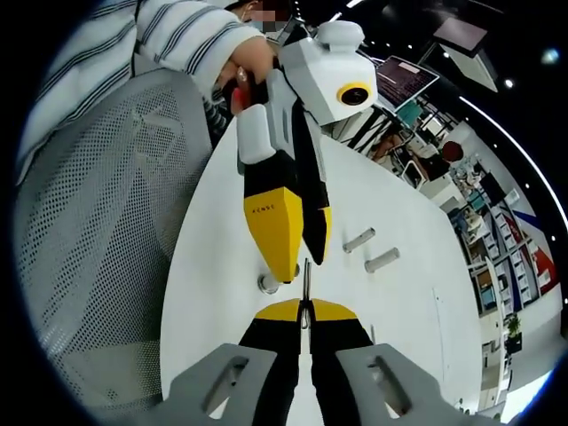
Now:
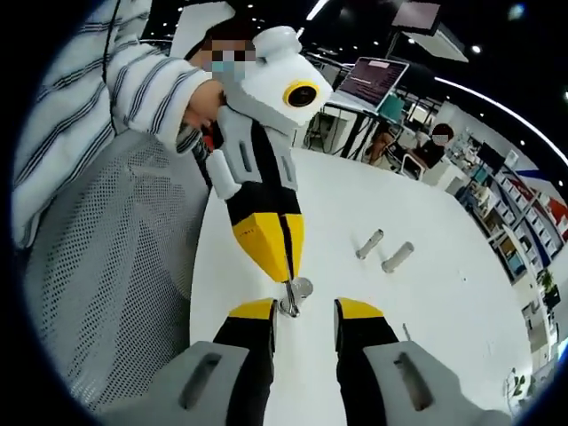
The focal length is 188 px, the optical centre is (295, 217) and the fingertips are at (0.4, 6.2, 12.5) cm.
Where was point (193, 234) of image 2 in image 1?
[187, 194]
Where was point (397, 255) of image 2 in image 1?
[381, 257]
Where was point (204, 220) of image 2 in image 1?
[200, 182]
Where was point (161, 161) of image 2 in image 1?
[170, 111]
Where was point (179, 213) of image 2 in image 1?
[177, 170]
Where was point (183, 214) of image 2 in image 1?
[181, 171]
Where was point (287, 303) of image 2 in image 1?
[270, 282]
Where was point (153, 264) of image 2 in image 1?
[141, 218]
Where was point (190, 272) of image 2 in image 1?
[176, 234]
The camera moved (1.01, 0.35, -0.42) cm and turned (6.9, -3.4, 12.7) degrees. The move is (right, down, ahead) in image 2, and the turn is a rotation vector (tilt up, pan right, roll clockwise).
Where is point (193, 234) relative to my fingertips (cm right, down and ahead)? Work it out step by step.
In image 1: (187, 194)
Lens distortion: too large to triangulate
Estimated depth ~ 26.3 cm
Right of the camera ~ -15.9 cm
Down from the camera ~ 2.7 cm
From the fingertips = (right, down, depth) - fingertips = (-15.9, 2.7, 26.3) - (0.4, 6.2, 12.5) = (-16.3, -3.5, 13.8) cm
Between the fingers? no
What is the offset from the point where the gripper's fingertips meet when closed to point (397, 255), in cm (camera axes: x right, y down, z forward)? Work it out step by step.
In image 1: (381, 257)
Lens distortion: too large to triangulate
Estimated depth ~ 26.6 cm
Right of the camera ~ 16.3 cm
Down from the camera ~ 6.1 cm
From the fingertips = (right, down, depth) - fingertips = (16.3, 6.1, 26.6) - (0.4, 6.2, 12.5) = (15.9, -0.1, 14.1) cm
Between the fingers? no
